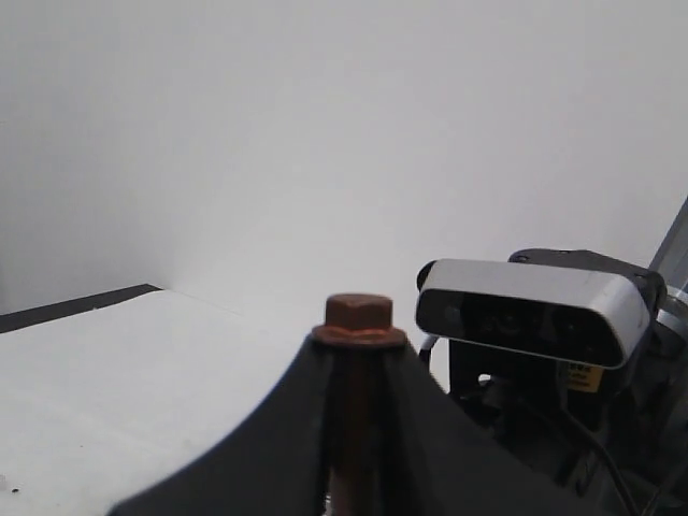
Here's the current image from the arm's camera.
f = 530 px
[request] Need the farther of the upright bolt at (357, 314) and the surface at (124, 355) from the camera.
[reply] the surface at (124, 355)
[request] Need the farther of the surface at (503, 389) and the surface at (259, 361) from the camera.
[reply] the surface at (259, 361)
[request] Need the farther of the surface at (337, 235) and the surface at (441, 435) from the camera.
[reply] the surface at (337, 235)
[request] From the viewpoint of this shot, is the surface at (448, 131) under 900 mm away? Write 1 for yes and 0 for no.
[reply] 1
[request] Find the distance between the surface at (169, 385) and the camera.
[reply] 583 mm
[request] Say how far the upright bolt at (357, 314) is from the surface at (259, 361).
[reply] 611 mm
